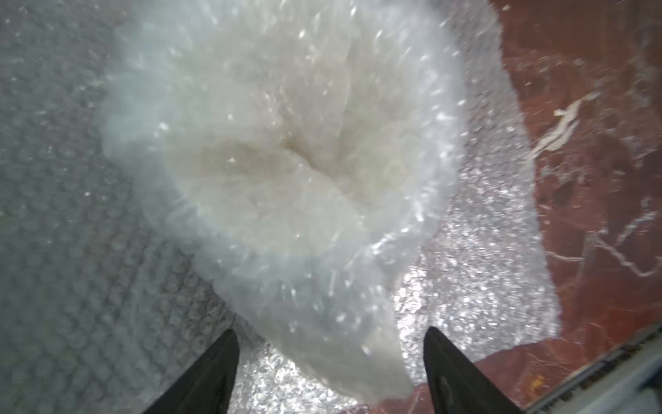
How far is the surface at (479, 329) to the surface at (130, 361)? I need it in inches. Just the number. 9.3
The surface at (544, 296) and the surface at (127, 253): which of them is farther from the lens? surface at (544, 296)
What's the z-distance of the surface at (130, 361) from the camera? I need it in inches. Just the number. 5.4
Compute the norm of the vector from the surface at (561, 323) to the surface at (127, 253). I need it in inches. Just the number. 12.9
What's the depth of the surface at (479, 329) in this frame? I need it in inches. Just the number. 7.0
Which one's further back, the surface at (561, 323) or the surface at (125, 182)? surface at (561, 323)
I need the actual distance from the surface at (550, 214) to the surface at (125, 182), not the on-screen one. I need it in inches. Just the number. 12.8
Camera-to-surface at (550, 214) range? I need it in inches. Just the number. 7.9
